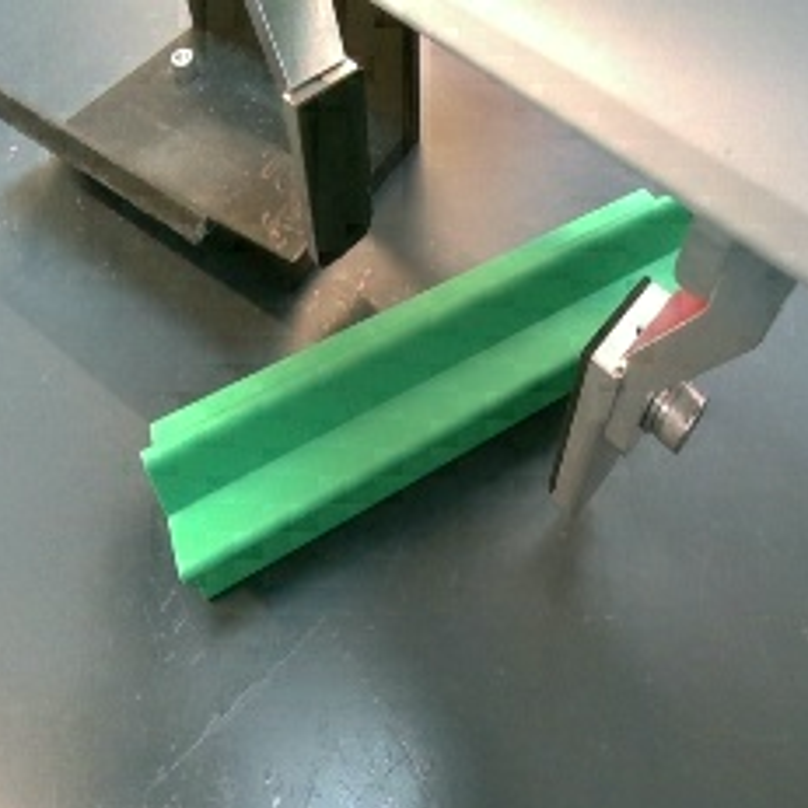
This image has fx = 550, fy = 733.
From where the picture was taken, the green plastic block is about 4.9 in away.
